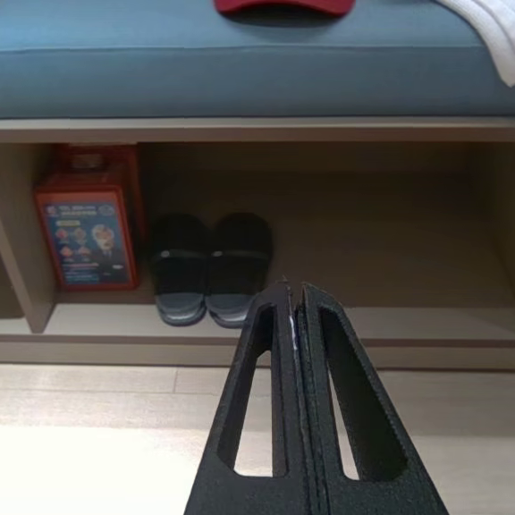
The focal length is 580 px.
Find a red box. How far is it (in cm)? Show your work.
Pixel: (80, 198)
Opposite edges: (79, 171), (93, 289)
Size in pixels = sqrt((93 - 79)**2 + (289 - 171)**2) = 119 px
True size ~ 19.6 cm
Distance from the camera = focal length * true size / size in pixels = 580 * 19.6 / 119 = 95.5 cm
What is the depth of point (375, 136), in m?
0.68
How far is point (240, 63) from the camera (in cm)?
65.2
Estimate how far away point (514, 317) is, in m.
0.94
